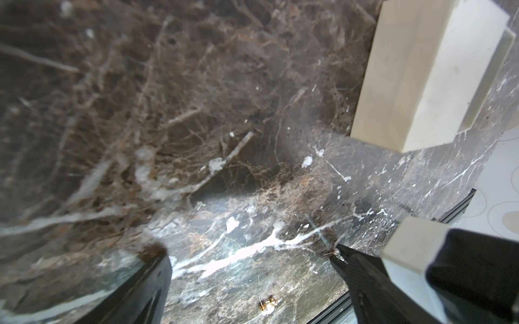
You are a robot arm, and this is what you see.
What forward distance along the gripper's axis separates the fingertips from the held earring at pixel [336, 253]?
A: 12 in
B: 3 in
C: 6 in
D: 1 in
B
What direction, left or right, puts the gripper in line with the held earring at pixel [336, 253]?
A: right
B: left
A
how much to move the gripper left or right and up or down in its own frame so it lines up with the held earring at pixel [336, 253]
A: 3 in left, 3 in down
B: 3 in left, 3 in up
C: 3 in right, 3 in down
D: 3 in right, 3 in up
C
